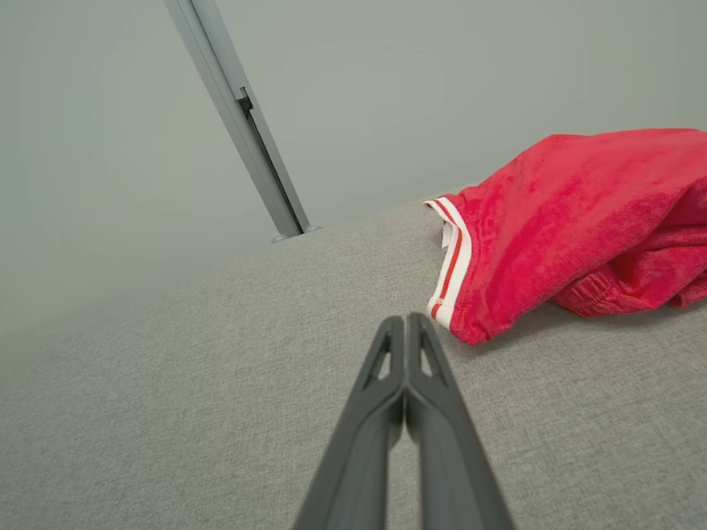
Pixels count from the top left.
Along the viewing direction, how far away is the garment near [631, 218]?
Roughly 18.8 centimetres.
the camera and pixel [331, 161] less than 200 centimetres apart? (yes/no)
yes
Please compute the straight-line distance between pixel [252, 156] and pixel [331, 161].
Around 14.0 centimetres.
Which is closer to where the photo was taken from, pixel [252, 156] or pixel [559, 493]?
Pixel [559, 493] is closer to the camera.
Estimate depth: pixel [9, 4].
It's about 58.7 centimetres away.
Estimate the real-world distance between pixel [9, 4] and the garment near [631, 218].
Roughly 83.1 centimetres.
